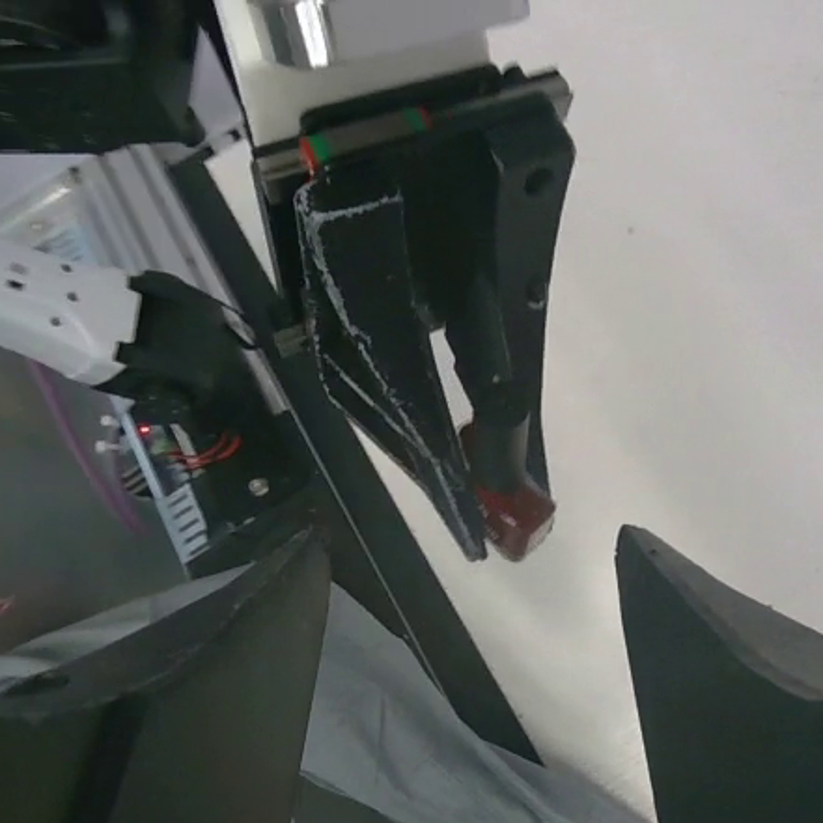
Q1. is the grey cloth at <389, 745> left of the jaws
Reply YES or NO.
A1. YES

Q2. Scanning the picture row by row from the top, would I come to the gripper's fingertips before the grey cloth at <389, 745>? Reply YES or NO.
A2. YES.

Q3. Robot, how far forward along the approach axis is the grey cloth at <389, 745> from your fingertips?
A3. 6.6 cm or so.

